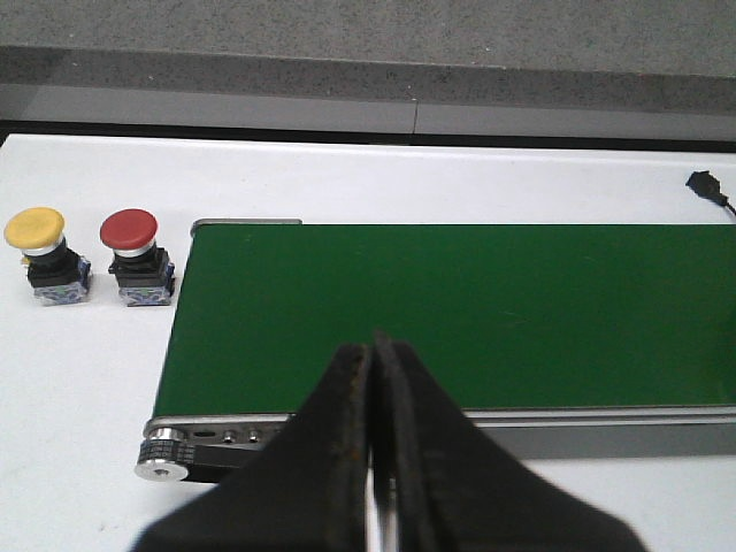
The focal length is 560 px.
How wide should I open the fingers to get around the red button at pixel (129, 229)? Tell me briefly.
Roughly 3.8 centimeters.
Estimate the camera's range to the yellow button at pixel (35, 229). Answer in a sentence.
That's 39.2 centimeters.
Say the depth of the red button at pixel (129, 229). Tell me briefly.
39.9 centimeters or so.
